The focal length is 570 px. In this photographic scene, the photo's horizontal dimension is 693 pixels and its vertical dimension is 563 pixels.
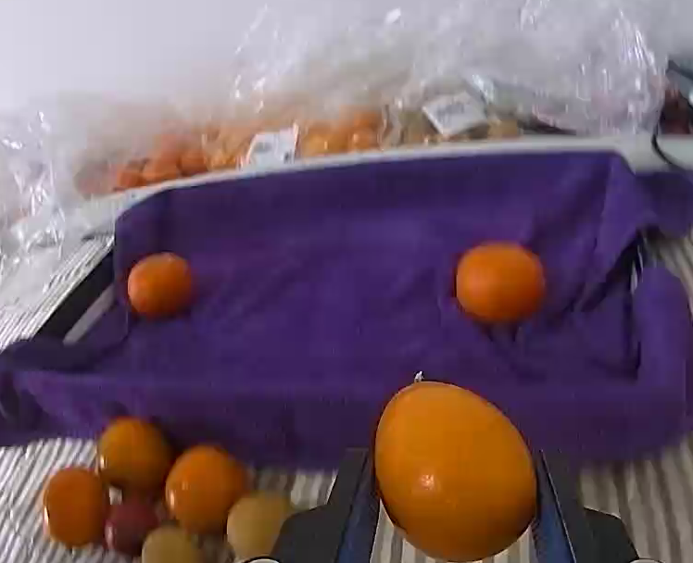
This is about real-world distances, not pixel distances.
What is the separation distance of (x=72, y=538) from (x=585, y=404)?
0.682ft

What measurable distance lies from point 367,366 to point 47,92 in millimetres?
580

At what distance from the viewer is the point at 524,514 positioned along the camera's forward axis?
0.096 m

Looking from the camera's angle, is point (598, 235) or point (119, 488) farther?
point (598, 235)

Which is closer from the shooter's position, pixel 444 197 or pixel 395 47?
pixel 444 197

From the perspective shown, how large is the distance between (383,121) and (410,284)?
0.205m

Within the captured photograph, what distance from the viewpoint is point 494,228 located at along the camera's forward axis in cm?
31.5

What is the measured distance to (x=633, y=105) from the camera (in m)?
0.321

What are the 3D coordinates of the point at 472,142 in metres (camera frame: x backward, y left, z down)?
(-0.382, -0.085, -0.098)

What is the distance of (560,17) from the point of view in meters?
0.371

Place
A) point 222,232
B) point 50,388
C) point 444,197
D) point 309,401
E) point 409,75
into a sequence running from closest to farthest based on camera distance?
1. point 309,401
2. point 50,388
3. point 444,197
4. point 222,232
5. point 409,75

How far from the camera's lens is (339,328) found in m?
0.283

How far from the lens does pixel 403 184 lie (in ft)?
1.187

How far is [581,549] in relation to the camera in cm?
7.5

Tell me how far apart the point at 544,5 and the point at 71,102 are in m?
0.398

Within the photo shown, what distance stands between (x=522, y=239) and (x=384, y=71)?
0.802 ft

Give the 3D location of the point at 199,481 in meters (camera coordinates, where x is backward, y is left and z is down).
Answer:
(-0.198, 0.057, 0.072)

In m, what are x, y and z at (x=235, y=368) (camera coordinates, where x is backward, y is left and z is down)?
(-0.279, 0.056, 0.042)

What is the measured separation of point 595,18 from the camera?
339 mm

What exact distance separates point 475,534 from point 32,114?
45.8 cm

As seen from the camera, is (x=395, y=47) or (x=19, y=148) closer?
(x=19, y=148)

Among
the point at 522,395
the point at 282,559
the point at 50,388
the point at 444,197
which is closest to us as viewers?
the point at 282,559

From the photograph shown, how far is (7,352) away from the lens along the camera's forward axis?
280 millimetres
